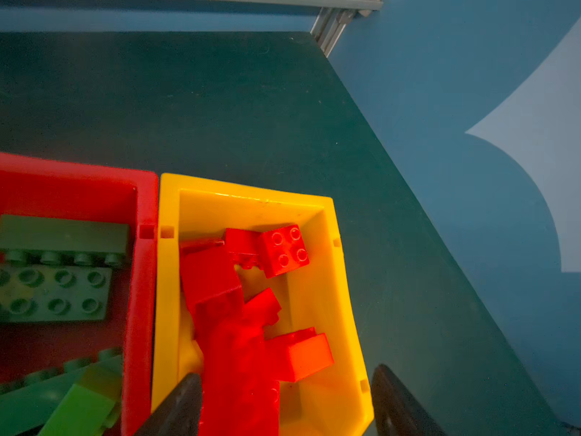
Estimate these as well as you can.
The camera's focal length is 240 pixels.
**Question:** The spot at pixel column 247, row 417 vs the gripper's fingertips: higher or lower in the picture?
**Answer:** lower

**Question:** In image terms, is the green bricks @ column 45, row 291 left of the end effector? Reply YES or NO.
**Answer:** YES

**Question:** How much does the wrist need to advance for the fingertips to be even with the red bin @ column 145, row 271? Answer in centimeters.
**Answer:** about 4.1 centimeters

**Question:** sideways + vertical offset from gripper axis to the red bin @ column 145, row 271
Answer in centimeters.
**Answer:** left: 6.7 centimeters, up: 2.0 centimeters

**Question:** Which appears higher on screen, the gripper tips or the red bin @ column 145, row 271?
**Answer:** the red bin @ column 145, row 271

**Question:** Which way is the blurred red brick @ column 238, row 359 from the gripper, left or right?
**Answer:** left

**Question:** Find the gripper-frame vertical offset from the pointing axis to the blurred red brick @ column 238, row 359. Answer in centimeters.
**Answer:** down: 3.4 centimeters

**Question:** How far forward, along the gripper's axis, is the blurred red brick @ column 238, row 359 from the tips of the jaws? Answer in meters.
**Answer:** about 0.037 meters

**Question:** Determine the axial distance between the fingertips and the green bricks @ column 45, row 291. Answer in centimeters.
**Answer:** about 5.9 centimeters

